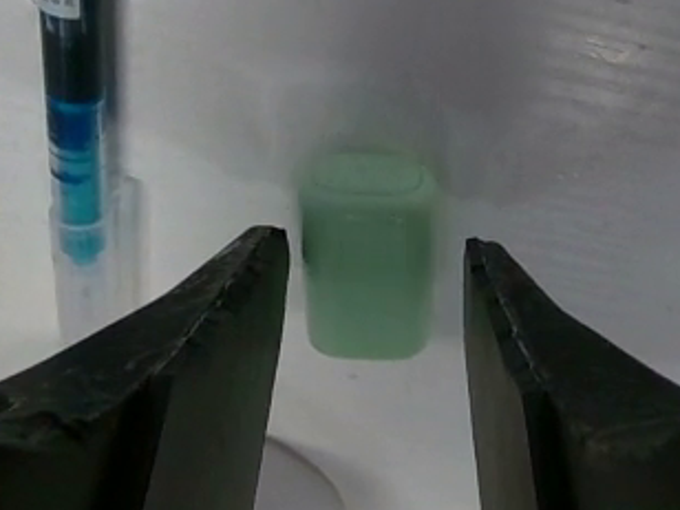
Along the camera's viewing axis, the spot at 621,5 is 12.9cm out.
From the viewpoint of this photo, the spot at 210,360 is 10.3cm away.
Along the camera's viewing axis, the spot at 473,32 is 13.5cm out.
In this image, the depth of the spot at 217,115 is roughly 15.2cm.
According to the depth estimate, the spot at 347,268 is 15.1cm from the camera.
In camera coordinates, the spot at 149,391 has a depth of 8.3cm.
